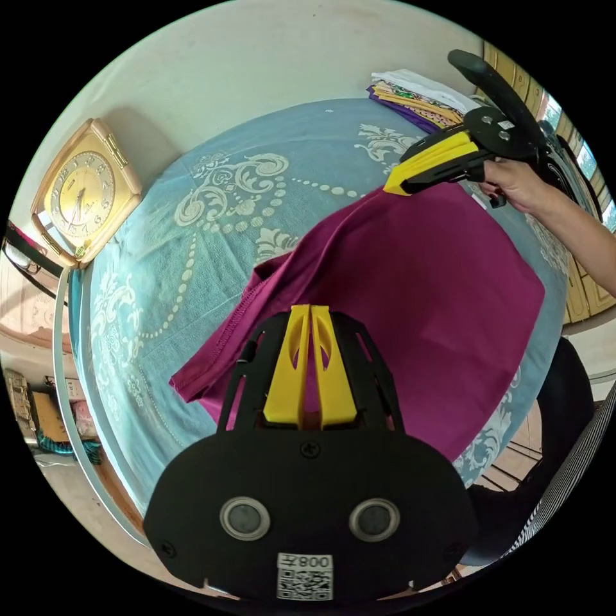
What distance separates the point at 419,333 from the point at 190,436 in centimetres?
37.0

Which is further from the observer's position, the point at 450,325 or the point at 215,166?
the point at 215,166

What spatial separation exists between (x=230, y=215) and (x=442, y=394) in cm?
45.0

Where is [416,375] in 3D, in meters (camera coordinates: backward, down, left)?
(-0.197, 0.079, -0.133)

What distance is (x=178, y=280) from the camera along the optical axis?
0.881ft

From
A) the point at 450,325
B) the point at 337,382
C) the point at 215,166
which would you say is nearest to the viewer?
the point at 337,382

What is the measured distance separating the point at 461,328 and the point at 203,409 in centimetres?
39.2

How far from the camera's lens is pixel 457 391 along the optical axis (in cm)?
18.4

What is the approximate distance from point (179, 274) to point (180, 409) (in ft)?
0.754

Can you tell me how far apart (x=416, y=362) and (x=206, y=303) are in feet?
1.021

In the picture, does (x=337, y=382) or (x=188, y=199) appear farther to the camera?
(x=188, y=199)

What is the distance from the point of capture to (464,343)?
0.200m

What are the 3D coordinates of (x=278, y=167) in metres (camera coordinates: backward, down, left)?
(-0.313, -0.317, 0.071)

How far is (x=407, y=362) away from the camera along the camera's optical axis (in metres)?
0.201

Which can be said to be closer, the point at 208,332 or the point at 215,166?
the point at 208,332

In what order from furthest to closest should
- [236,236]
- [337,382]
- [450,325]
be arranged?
[236,236]
[450,325]
[337,382]

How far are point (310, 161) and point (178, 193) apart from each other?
0.348m

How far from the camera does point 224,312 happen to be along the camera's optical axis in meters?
0.247

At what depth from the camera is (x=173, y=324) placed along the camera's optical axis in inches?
9.82

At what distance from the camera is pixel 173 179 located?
1.138 feet

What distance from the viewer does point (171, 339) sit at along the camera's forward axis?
9.58 inches

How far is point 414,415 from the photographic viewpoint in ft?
0.608

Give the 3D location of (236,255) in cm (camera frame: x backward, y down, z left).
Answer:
(-26.8, -9.4, 12.1)
